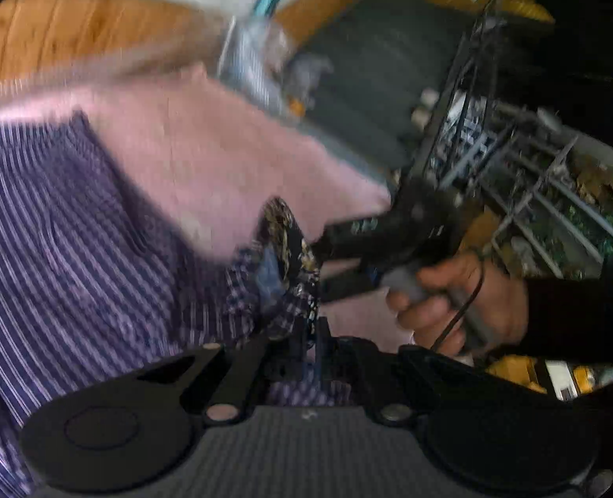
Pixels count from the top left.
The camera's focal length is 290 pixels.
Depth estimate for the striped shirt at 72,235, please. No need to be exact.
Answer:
About 213 mm from the camera.
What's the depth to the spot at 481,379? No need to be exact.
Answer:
It's 64 mm away.
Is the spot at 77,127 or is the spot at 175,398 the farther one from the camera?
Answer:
The spot at 77,127.
